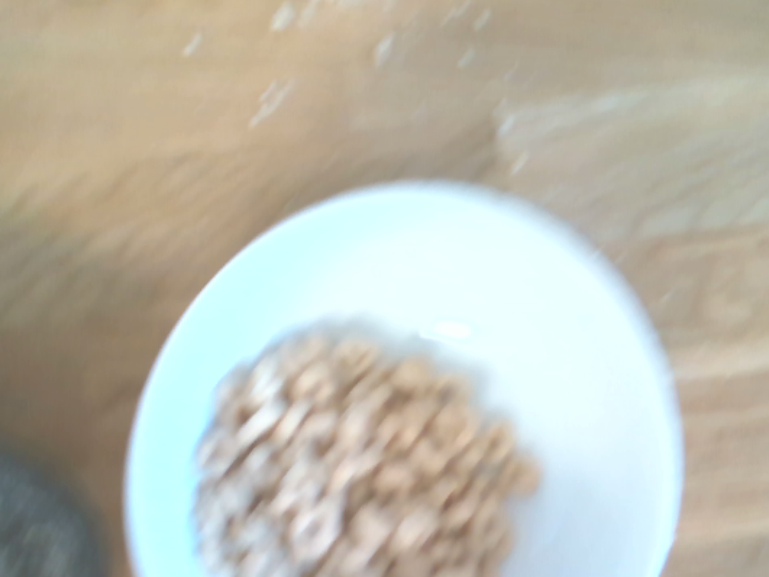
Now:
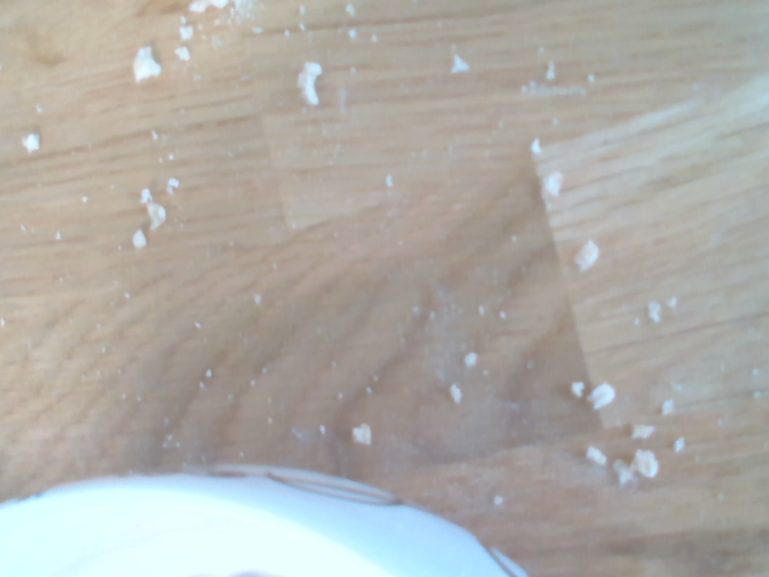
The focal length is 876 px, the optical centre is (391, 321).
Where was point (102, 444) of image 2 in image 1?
[207, 236]
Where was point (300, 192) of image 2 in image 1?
[362, 110]
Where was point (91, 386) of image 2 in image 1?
[205, 201]
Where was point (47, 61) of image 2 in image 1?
[207, 5]
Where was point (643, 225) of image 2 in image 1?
[543, 158]
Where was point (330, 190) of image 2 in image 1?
[381, 112]
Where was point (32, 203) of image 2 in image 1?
[182, 86]
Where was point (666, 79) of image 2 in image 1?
[563, 91]
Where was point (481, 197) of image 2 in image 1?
[464, 131]
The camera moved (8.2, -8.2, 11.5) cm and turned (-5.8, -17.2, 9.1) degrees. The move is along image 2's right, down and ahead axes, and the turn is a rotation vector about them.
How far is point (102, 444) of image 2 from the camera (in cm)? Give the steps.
In image 1: (207, 236)
Lens distortion: small
With the camera's turn undone = (207, 236) rotated by (5.8, 17.2, -9.1) degrees = (453, 157)
Parallax in x = 453 - 102 = 351 px
Pixels from centre = 453 - 391 = 62 px
Depth = (focal length * move right - pixels from centre * move ahead) / parallax = (876 * 8.2 - 62 * 11.5) / 351 = (7183.2 - 713) / 351 = 6470.2 / 351 = 18.4 cm
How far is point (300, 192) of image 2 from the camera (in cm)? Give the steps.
In image 1: (362, 110)
Lens distortion: small
With the camera's turn undone = (362, 110) rotated by (5.8, 17.2, -9.1) degrees = (590, -9)
Parallax in x = 590 - 300 = 290 px
Pixels from centre = 590 - 391 = 199 px
Depth = (focal length * move right - pixels from centre * move ahead) / parallax = (876 * 8.2 - 199 * 11.5) / 290 = (7183.2 - 2288.5) / 290 = 4894.7 / 290 = 16.9 cm
